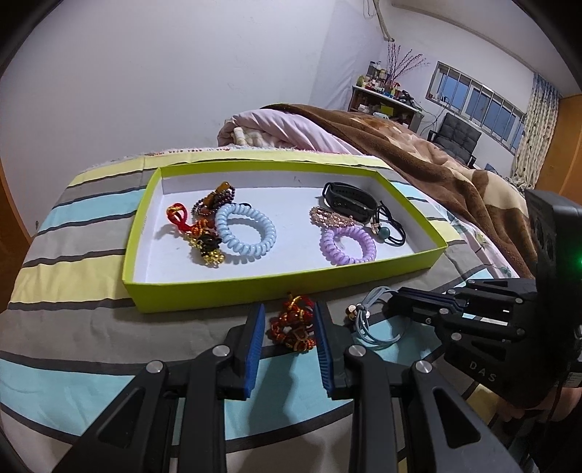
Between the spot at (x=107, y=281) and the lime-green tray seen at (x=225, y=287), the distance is 10.3 cm.
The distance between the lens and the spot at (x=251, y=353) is 7.9 cm.
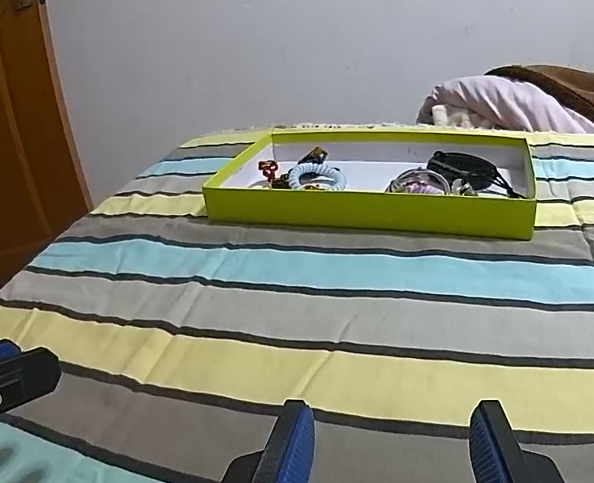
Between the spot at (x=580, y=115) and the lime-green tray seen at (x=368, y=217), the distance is 49.6 cm.
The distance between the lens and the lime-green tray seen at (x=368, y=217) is 37.0 cm.
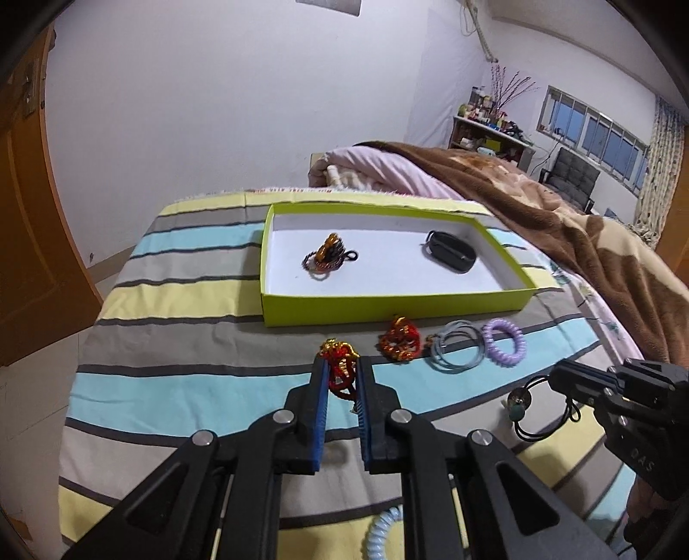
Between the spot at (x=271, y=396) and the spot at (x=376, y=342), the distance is 8.9 cm.
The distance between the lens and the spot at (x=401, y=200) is 40.2 cm.
